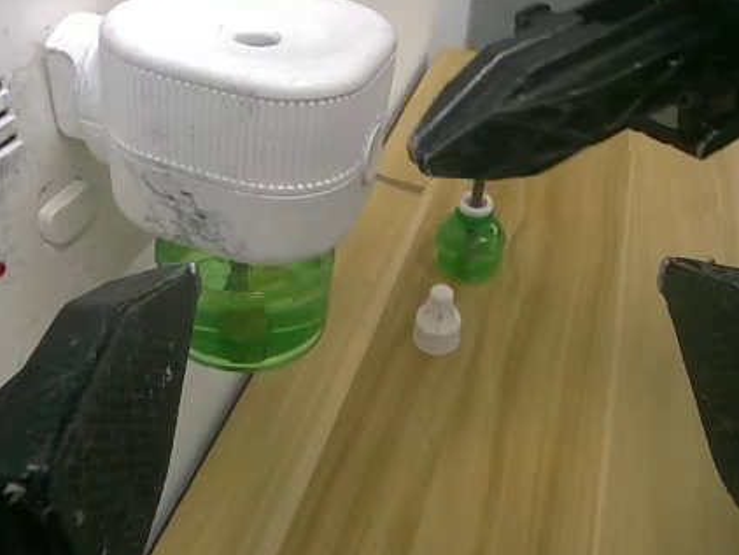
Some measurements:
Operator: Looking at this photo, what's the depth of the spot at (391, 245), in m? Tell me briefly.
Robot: The depth of the spot at (391, 245) is 0.454 meters.
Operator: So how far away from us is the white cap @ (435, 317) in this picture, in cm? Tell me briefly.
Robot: The depth of the white cap @ (435, 317) is 38.3 centimeters.
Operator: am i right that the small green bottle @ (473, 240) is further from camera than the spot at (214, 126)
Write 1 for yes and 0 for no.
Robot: 1
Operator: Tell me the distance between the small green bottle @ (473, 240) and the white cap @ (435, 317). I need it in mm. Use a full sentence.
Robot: A straight line from the small green bottle @ (473, 240) to the white cap @ (435, 317) would be 63 millimeters long.
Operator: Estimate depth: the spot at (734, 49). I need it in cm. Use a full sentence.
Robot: The estimated depth of the spot at (734, 49) from the camera is 15.7 centimeters.
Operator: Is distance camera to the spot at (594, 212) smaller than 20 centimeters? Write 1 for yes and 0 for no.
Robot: 0
